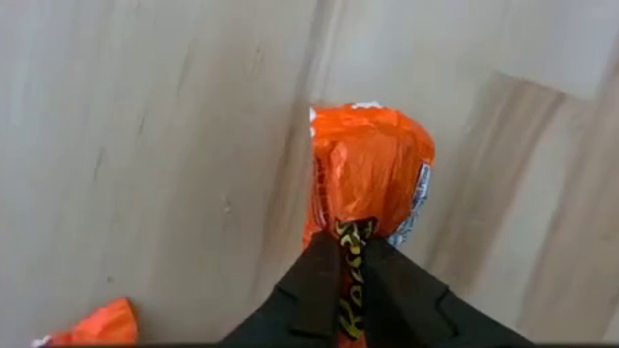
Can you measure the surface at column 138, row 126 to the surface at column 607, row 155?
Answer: Just about 158mm.
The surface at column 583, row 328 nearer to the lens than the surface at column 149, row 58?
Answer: no
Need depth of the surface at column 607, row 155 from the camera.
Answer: The surface at column 607, row 155 sits about 153mm away.
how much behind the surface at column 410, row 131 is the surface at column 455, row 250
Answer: Around 48mm, I think.
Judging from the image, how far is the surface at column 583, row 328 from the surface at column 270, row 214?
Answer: The distance is about 130mm.
